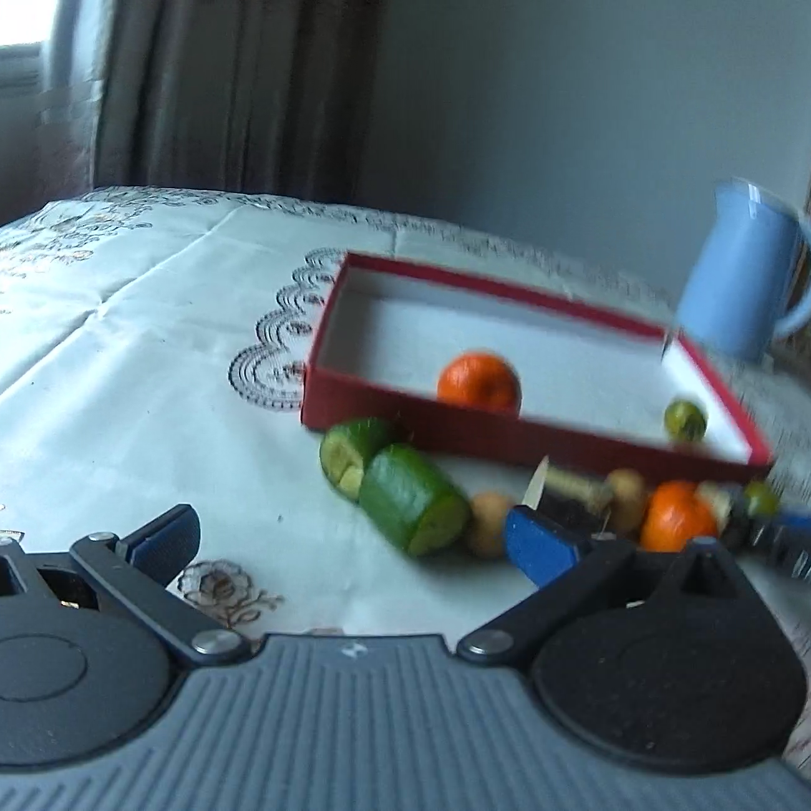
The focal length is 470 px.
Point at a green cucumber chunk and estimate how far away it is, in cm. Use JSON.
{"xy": [410, 500], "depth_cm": 16.3}
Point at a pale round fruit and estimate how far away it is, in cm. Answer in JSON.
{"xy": [490, 508], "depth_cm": 17.3}
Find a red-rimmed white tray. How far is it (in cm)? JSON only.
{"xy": [601, 375], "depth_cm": 33.0}
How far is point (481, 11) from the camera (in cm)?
90.6
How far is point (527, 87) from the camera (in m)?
0.964
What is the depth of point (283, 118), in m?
0.914
